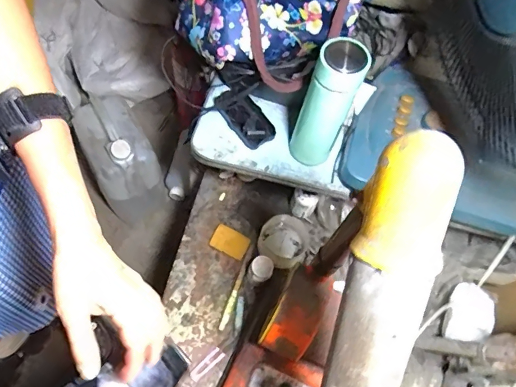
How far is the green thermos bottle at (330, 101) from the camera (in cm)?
58.4
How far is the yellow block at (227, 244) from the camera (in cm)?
80.9
